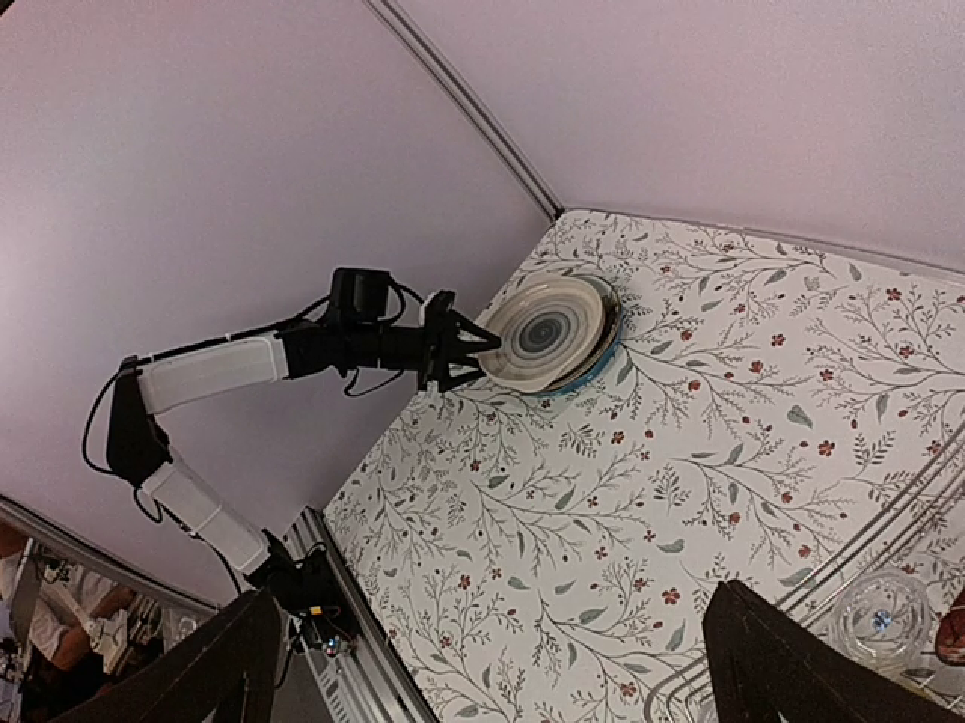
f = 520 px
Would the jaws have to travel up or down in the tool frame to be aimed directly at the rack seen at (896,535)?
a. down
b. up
a. down
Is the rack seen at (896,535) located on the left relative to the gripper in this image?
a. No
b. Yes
a. No
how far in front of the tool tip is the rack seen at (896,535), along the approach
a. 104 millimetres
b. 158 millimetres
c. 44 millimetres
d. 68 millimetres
b. 158 millimetres
